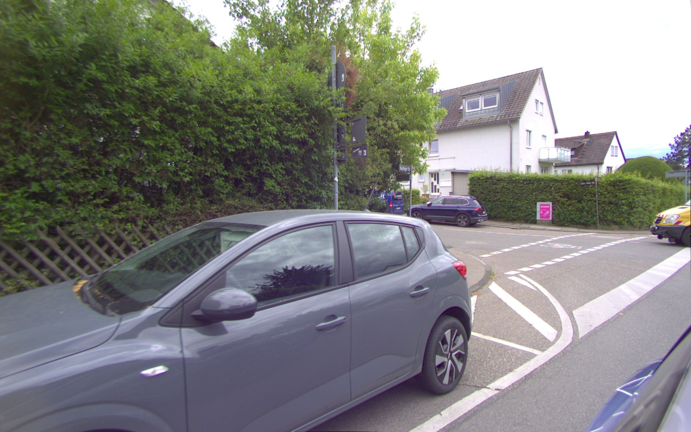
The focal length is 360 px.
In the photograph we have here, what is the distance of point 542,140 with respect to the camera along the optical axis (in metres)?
31.1

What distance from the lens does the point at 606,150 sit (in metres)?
47.6

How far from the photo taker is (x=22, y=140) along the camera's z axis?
13.8ft

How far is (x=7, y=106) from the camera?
12.9 feet

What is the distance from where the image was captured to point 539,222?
20.9 metres

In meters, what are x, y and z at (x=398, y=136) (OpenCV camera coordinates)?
(1.66, -2.10, 10.30)

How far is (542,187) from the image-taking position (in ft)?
68.2

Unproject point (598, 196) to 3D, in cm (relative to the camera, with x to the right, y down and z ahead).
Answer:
(1435, -81, 1988)

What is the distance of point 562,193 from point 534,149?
1031cm

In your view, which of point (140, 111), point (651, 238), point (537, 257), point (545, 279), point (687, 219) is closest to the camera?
point (140, 111)

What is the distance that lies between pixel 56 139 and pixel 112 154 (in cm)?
64

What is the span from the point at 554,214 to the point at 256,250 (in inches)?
846

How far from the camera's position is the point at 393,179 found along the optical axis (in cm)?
1156

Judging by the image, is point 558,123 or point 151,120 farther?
point 558,123

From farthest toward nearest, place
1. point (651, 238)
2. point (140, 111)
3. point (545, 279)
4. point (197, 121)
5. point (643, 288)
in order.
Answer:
1. point (651, 238)
2. point (545, 279)
3. point (643, 288)
4. point (197, 121)
5. point (140, 111)

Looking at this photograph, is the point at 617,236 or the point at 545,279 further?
the point at 617,236

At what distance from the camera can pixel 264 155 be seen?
5.79m

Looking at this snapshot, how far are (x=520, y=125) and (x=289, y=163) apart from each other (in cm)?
2592

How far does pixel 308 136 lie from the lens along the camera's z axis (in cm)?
646

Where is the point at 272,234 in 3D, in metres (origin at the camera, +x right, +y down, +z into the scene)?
(-0.40, 0.13, 2.12)

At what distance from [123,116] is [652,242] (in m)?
17.0

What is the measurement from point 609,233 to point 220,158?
709 inches

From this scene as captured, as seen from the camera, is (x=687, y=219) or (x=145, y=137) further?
(x=687, y=219)
